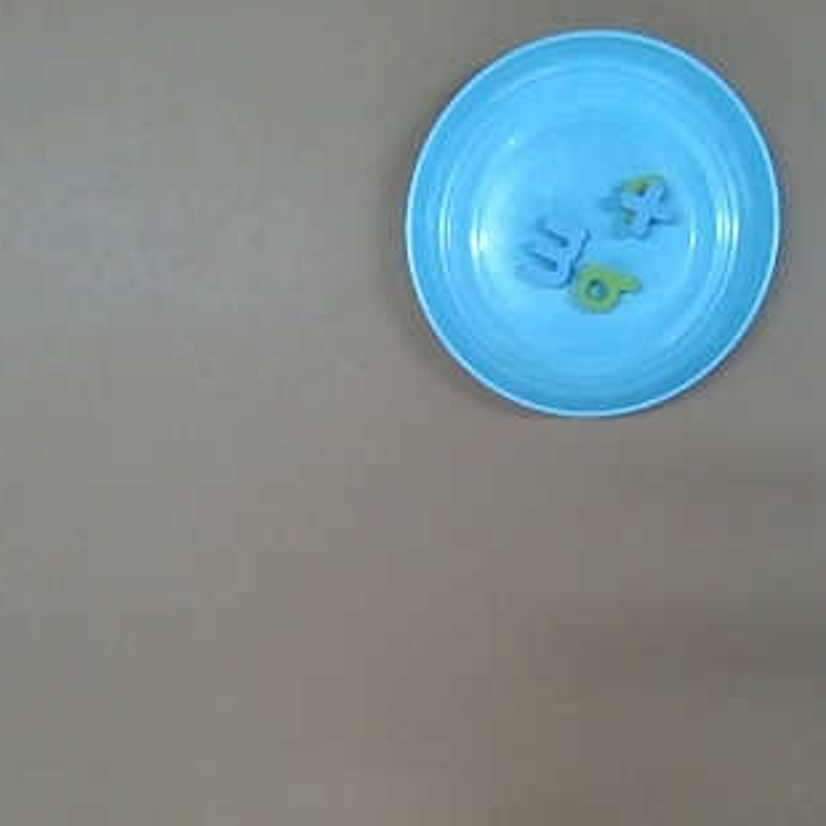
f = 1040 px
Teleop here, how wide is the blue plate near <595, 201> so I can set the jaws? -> Probably around 19.8 cm.
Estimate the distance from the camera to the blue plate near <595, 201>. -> 56.8 cm.
